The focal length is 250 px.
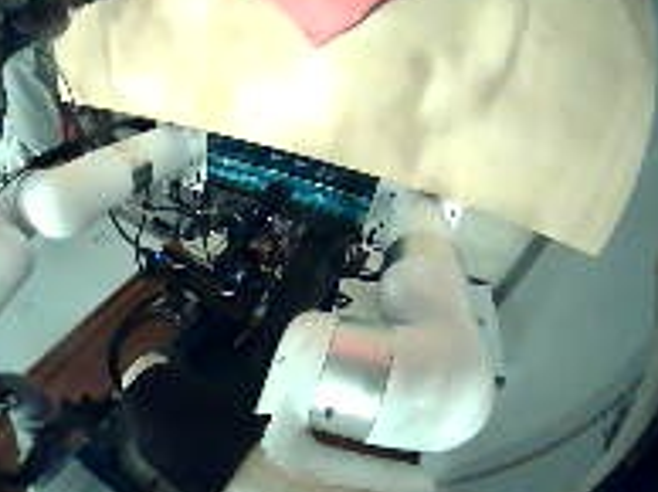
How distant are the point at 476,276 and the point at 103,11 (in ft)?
5.645

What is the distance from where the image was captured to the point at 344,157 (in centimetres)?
34.3

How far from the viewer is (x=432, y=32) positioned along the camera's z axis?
0.737ft

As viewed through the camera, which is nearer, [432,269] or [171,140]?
[432,269]

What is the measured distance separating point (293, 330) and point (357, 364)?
58mm

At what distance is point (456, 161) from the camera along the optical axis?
315 millimetres

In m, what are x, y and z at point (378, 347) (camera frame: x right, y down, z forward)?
(0.037, 0.073, 0.188)

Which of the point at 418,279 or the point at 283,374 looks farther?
the point at 418,279

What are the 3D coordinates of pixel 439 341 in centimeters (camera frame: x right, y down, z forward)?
(8.5, 7.3, 19.3)

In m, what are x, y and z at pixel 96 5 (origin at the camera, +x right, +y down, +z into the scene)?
(-0.423, -0.456, 0.205)

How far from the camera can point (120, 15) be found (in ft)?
0.740

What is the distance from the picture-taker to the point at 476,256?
1237mm

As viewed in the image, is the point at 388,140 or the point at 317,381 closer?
the point at 317,381

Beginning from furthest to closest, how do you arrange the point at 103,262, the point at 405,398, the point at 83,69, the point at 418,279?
the point at 103,262
the point at 83,69
the point at 418,279
the point at 405,398

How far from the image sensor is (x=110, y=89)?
1.075ft

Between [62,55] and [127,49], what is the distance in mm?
298

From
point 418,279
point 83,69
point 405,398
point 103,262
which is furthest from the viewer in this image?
point 103,262

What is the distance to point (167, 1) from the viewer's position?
0.715 ft

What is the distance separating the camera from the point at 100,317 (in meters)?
1.139

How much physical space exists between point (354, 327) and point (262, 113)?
0.977 feet

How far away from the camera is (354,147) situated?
0.331m

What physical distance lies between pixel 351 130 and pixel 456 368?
0.922 ft

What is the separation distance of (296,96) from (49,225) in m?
0.378
